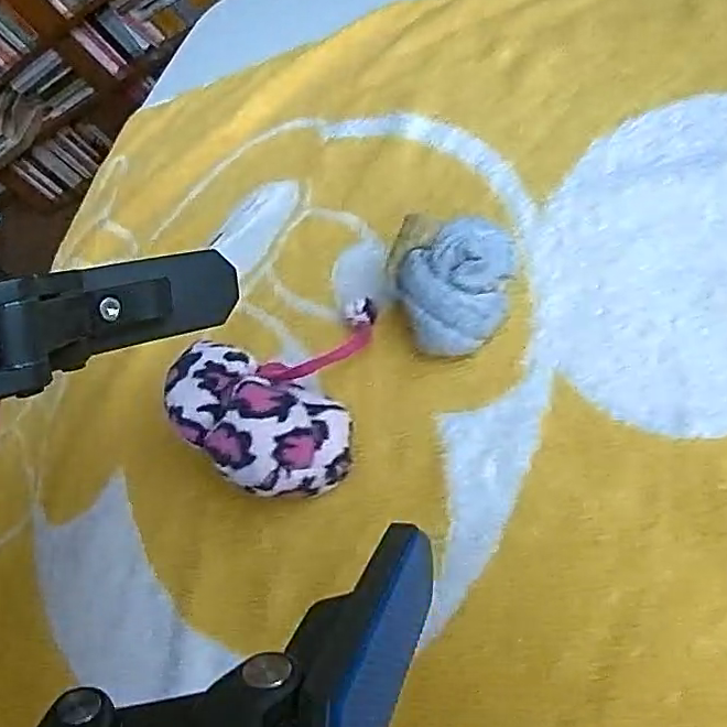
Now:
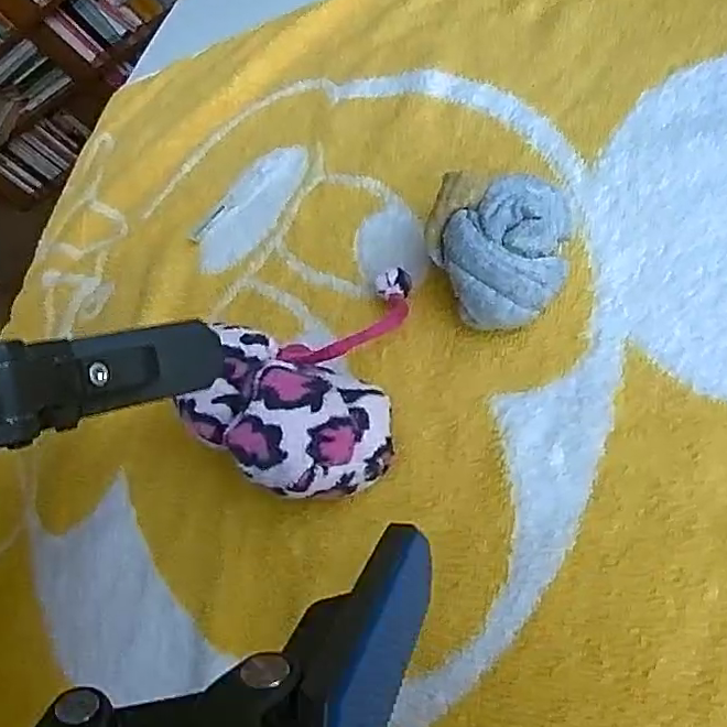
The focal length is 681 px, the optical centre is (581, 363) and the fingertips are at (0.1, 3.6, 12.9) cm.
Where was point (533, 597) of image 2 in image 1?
[460, 593]
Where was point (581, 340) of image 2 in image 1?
[517, 368]
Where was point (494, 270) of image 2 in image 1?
[440, 303]
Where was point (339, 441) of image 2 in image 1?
[301, 448]
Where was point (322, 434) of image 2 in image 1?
[286, 441]
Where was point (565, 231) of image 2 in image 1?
[507, 270]
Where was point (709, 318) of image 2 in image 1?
[632, 351]
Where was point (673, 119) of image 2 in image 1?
[618, 165]
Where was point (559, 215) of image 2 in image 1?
[500, 255]
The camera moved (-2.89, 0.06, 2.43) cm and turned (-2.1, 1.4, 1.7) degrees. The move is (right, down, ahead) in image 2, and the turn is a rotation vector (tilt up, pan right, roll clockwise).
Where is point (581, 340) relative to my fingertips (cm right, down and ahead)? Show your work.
Match in image 1: (517, 368)
Lens distortion: small
Without the rotation = (517, 368) rotated by (2.1, -1.4, -1.7) degrees = (500, 345)
Parallax in x = 500 - 581 = -81 px
Pixels from centre = 500 - 581 = -81 px
Depth = (focal length * move right - pixels from centre * move ahead) / parallax = (681 * (-2.89) - (-81) * 2.43) / (-81) = (-1968.09 - (-196.83)) / (-81) = -1771.26 / (-81) = 21.9 cm
Right of the camera = (x - centre x) * depth / focal length = (581 - 581) * 21.9 / 681 = 0.0 cm
Down from the camera = (y - centre y) * depth / focal length = (340 - 363) * 21.9 / 681 = -0.7 cm
From the fingertips = (right, down, depth) - fingertips = (0.0, -0.7, 21.9) - (0.1, 3.6, 12.9) = (-0.1, -4.3, 9.0) cm
Between the fingers? no
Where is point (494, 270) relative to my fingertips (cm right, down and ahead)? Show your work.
Match in image 1: (440, 303)
Lens distortion: small
Without the rotation = (440, 303) rotated by (2.1, -1.4, -1.7) degrees = (420, 282)
Parallax in x = 420 - 494 = -74 px
Pixels from centre = 420 - 581 = -161 px
Depth = (focal length * move right - pixels from centre * move ahead) / parallax = (681 * (-2.89) - (-161) * 2.43) / (-74) = (-1968.09 - (-391.23)) / (-74) = -1576.86 / (-74) = 21.3 cm
Right of the camera = (x - centre x) * depth / focal length = (494 - 581) * 21.3 / 681 = -2.7 cm
Down from the camera = (y - centre y) * depth / focal length = (270 - 363) * 21.3 / 681 = -2.9 cm
From the fingertips = (right, down, depth) - fingertips = (-2.7, -2.9, 21.3) - (0.1, 3.6, 12.9) = (-2.8, -6.5, 8.4) cm
Between the fingers? no
